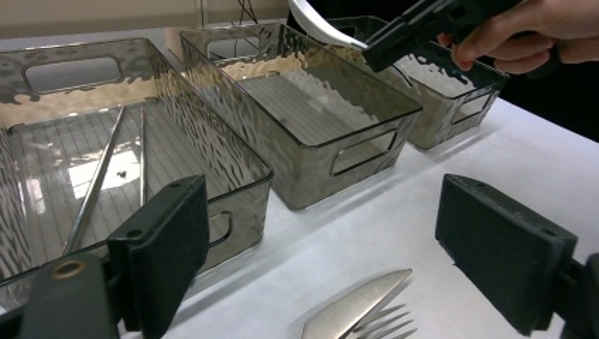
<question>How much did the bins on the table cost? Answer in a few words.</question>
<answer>I can't tell from the photo.</answer>
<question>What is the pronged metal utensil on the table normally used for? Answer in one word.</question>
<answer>Eating</answer>
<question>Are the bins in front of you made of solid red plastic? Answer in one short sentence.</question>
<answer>No, the bins are see-through and smoky grey.</answer>
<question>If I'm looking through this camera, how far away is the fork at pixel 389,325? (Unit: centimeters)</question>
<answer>I'd say 21.6 cm.</answer>
